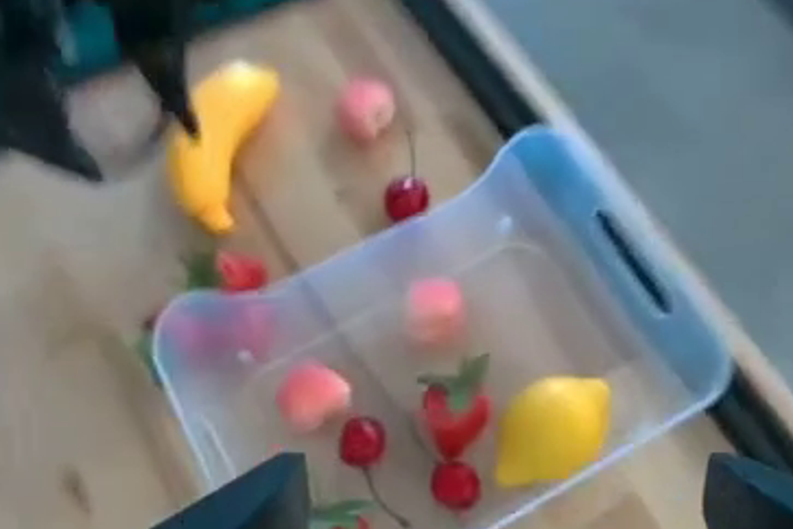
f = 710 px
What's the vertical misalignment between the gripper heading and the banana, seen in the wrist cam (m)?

up: 0.039 m

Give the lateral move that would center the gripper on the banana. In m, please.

left: 0.136 m

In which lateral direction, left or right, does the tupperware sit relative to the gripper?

right

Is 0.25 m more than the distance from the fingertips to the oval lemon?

yes

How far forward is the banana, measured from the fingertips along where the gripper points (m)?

0.284 m

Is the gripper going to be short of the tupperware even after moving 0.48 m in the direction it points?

no

